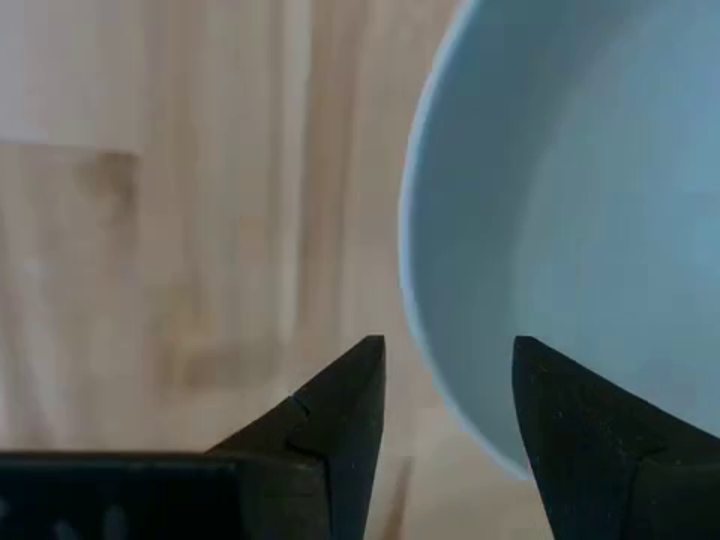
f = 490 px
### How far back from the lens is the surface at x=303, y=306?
About 15.5 cm.

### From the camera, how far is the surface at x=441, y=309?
Estimated at 13.4 cm.

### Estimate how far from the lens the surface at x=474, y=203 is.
13.0 cm, roughly.

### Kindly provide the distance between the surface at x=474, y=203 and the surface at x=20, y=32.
They're about 12.1 cm apart.

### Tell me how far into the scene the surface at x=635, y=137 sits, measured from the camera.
13.5 cm or so.

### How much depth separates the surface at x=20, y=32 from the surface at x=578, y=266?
2.2 cm, approximately.

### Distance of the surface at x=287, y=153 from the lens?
It's about 13.8 cm away.

